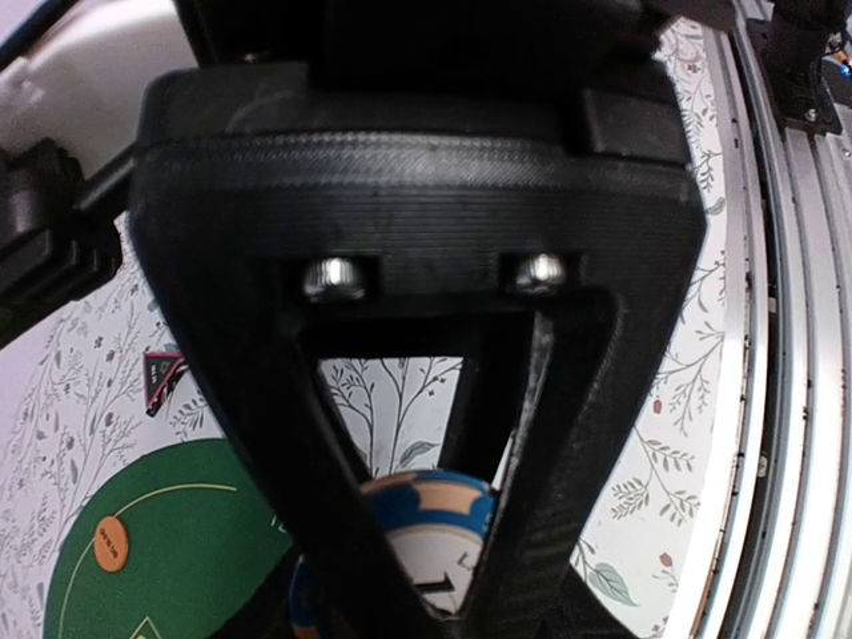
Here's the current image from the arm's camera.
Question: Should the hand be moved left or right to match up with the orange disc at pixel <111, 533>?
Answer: Left.

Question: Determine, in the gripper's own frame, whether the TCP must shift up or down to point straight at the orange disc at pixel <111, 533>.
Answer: Down.

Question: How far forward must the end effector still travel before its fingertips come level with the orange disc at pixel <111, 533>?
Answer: 12 cm.

